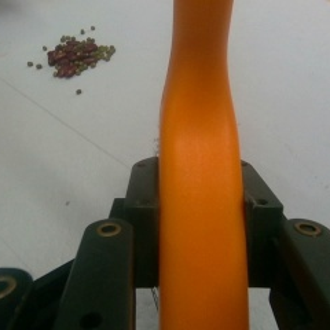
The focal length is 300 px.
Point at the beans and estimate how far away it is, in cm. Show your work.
Location: (73, 57)
Edges: (48, 57), (110, 57)
Size in the image = 110 − 48 = 62 px
Physical size ≈ 6.2 cm
Distance = focal length × physical size / size in the image = 300 × 6.2 / 62 = 30.0 cm
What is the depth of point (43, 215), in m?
0.202
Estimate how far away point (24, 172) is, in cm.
22.3
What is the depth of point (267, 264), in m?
0.077
